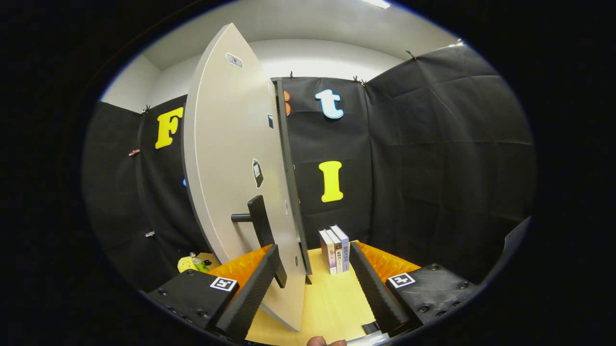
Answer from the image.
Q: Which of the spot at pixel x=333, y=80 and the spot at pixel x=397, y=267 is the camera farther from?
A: the spot at pixel x=333, y=80
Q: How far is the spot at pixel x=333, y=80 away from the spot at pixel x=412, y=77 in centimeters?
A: about 56.7 cm
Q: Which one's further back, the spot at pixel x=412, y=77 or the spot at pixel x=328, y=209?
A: the spot at pixel x=328, y=209
